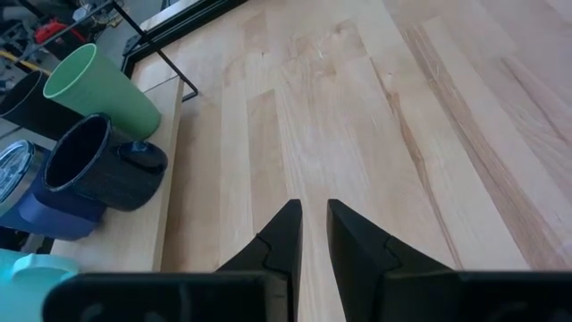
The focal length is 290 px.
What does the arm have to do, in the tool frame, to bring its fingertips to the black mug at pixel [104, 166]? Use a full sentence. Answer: The fingertips will meet the black mug at pixel [104, 166] after a gripper-frame move of 20.6 centimetres to the left, 5.1 centimetres down and 18.8 centimetres forward.
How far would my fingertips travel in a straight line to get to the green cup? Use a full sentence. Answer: The green cup is located 35.0 centimetres from the end effector's fingertips.
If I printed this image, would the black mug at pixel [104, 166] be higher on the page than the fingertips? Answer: Yes.
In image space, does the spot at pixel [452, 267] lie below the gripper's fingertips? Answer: Yes.
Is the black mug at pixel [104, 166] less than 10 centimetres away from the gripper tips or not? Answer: No.
